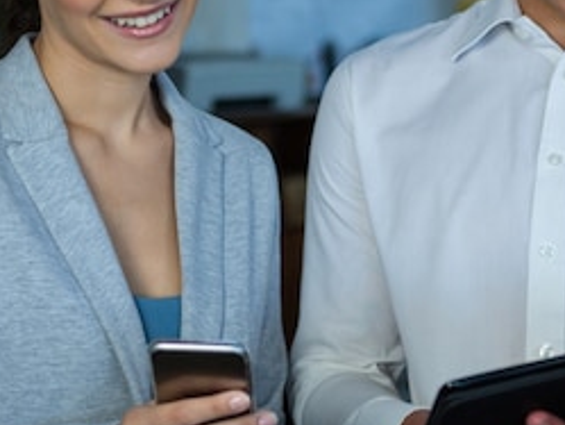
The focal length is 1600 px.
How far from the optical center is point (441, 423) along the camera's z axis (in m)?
1.21

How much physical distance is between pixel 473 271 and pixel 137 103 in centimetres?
40

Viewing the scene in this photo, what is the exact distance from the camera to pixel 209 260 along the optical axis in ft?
5.29

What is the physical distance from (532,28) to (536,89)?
2.6 inches

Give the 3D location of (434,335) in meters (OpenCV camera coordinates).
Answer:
(0.15, 0.12, 1.59)

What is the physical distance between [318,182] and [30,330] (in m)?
0.35

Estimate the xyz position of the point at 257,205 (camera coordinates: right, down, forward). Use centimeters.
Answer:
(-3, -1, 170)

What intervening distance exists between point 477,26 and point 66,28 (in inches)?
16.5

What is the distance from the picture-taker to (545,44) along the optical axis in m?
1.60

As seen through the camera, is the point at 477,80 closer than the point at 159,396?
No

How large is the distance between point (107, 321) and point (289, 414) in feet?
1.15

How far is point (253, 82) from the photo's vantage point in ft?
20.6

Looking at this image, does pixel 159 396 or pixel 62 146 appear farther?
pixel 62 146

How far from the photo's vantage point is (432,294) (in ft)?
5.20

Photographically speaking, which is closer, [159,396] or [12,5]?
[159,396]

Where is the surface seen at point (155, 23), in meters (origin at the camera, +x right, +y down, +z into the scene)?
(-0.12, -0.18, 1.55)

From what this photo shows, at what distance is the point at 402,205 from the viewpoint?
5.30 ft

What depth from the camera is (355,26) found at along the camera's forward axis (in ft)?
48.5

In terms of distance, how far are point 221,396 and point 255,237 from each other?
380mm

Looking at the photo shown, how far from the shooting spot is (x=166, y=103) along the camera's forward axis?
1731 mm

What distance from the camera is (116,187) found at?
65.1 inches
